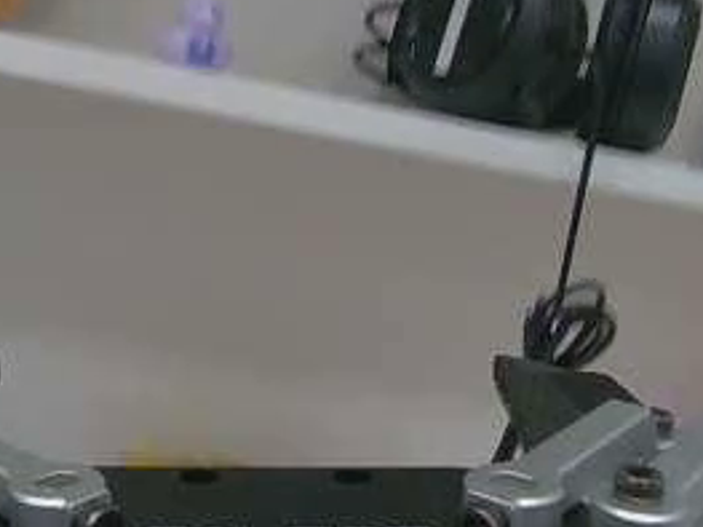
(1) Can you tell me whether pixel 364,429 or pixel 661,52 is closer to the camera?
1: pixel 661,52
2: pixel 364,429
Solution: 1
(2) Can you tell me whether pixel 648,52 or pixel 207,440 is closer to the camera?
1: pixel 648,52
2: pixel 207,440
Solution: 1
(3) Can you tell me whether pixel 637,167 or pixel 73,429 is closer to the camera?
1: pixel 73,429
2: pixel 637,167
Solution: 2
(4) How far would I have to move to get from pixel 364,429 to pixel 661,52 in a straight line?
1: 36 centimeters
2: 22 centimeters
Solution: 1
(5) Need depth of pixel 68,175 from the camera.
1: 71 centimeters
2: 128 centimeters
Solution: 1
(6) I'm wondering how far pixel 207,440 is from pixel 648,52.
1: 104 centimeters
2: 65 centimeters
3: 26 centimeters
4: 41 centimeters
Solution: 4
